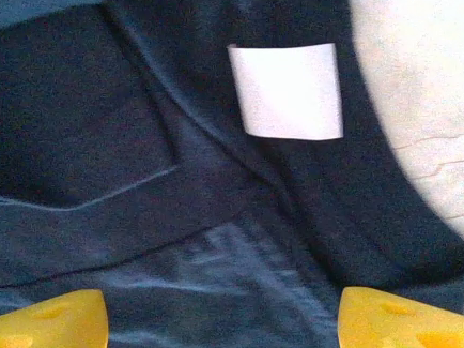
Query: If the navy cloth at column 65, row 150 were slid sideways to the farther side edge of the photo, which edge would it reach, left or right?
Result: right
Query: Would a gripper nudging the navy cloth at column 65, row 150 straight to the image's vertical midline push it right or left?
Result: right
